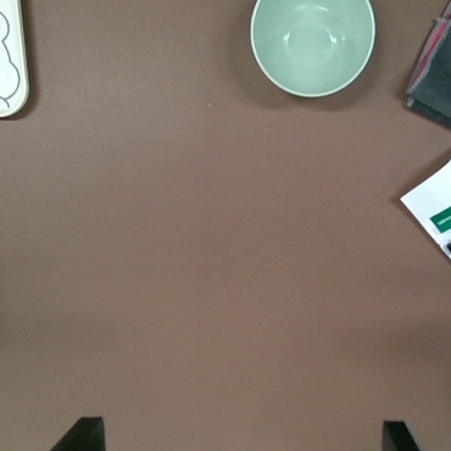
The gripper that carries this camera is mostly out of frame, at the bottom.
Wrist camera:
lateral and vertical TCP move to the green bowl near (312, 20) = 49 mm to the right / 269 mm up
